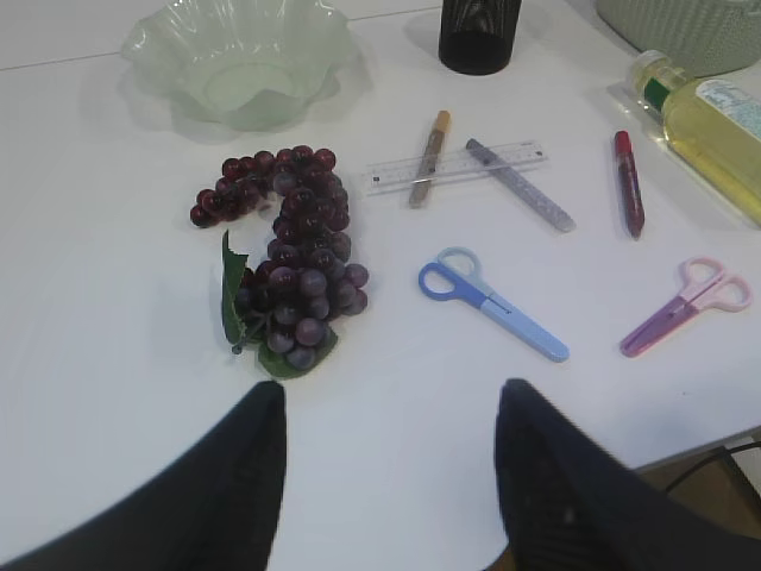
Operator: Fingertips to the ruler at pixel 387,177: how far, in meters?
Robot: 0.419 m
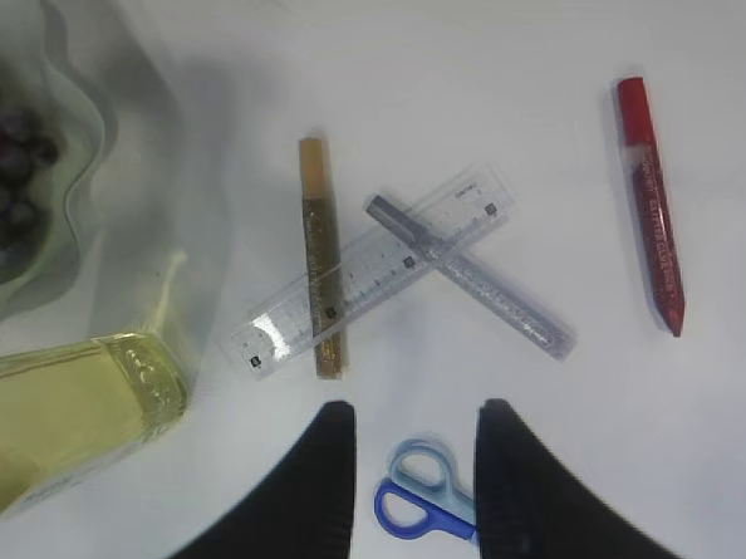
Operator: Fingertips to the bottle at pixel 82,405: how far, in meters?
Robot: 0.214 m
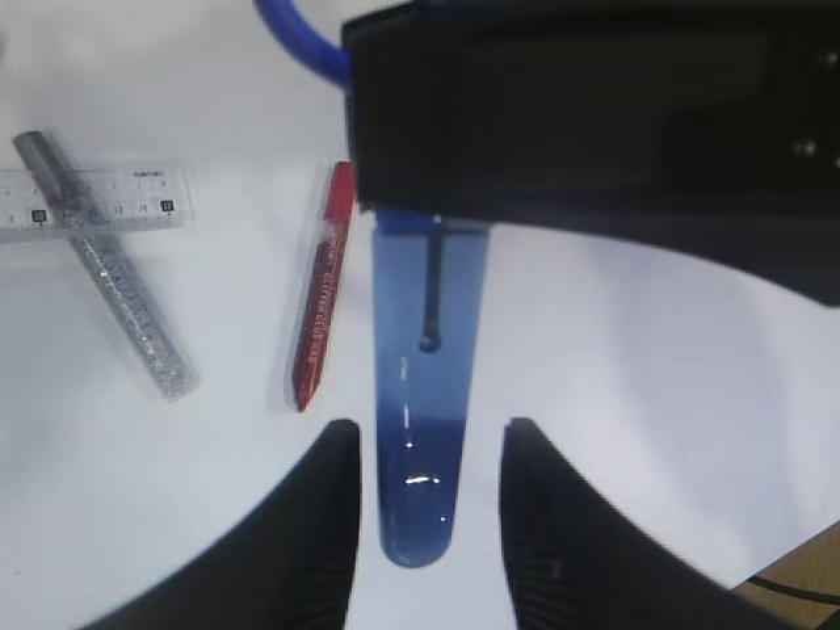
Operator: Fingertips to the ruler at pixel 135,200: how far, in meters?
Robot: 0.223 m
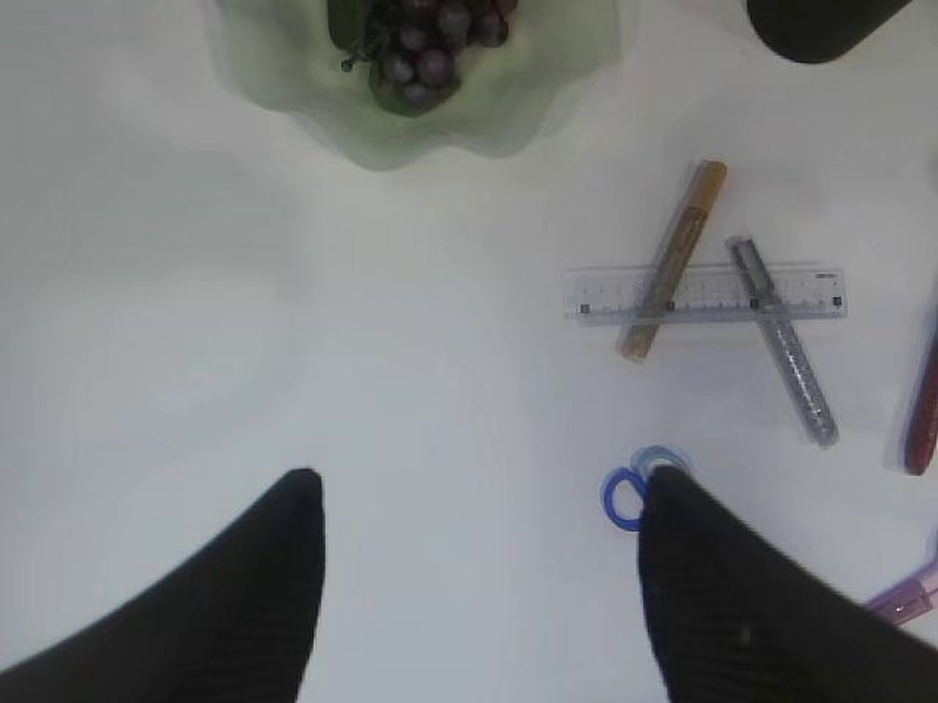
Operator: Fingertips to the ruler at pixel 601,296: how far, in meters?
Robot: 0.322 m
